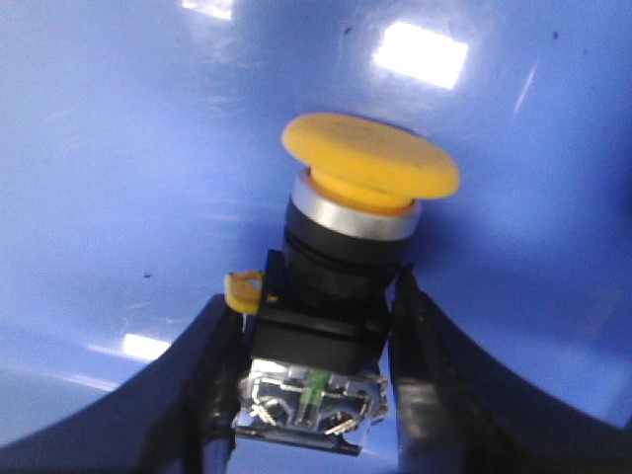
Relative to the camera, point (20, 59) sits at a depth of 119mm.
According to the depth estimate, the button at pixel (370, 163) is 103mm from the camera.
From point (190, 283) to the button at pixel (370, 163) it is 69mm.
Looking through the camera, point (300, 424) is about 121mm away.
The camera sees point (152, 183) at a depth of 130mm.
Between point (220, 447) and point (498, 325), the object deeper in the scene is point (498, 325).
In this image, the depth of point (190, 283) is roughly 141mm.
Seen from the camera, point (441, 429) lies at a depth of 85mm.
